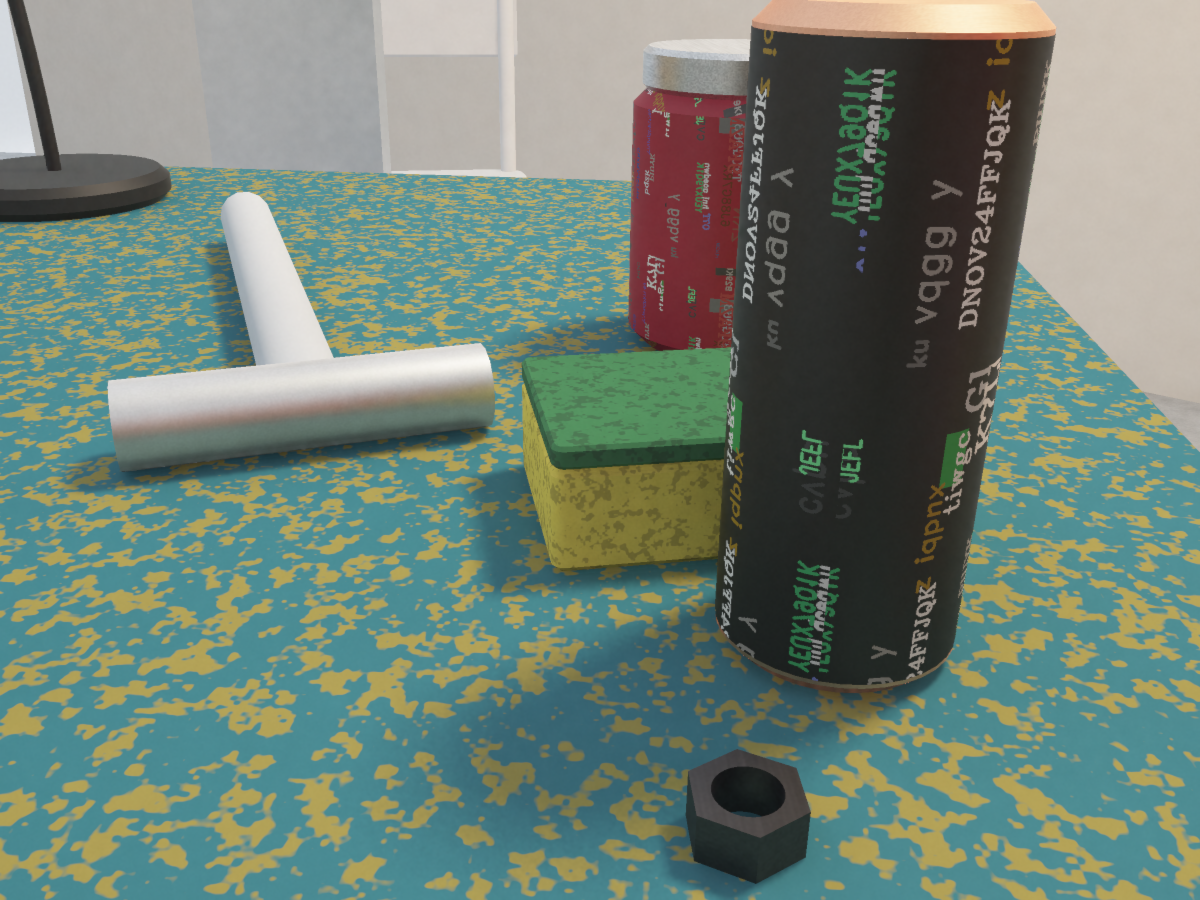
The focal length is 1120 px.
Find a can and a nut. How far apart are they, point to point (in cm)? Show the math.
Can: at (870, 324), depth ~ 19.9 cm
Nut: at (741, 836), depth ~ 18.4 cm
Gap across the image ~ 8.9 cm
Depth gap = 19.9 - 18.4 = 1.5 cm
Distance = sqrt(gap across the image**2 + depth gap**2) = sqrt(8.9**2 + 1.5**2) = 9.0 cm
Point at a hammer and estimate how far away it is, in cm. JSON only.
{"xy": [294, 378], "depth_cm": 33.2}
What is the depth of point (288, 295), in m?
0.408
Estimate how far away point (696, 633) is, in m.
0.255
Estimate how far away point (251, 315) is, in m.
0.405
